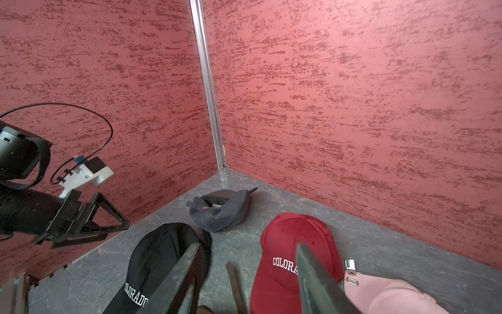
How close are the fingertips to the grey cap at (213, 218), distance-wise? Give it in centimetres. approx 40.3 cm
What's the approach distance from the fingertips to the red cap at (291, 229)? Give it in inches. The red cap at (291, 229): 8.9 in.
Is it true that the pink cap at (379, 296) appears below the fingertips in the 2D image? Yes.
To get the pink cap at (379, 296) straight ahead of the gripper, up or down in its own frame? You'd move down.
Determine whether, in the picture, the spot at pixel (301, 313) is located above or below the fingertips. The spot at pixel (301, 313) appears below the fingertips in the picture.
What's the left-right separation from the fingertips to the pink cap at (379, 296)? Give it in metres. From here, 0.225 m to the right.
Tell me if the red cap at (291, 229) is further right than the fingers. yes
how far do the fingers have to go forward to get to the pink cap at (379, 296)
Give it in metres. The pink cap at (379, 296) is 0.109 m ahead.
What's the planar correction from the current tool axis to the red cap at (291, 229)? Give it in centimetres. Shift 9.8 cm to the right and 23.5 cm down.
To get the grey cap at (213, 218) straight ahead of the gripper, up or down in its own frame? You'd move down.
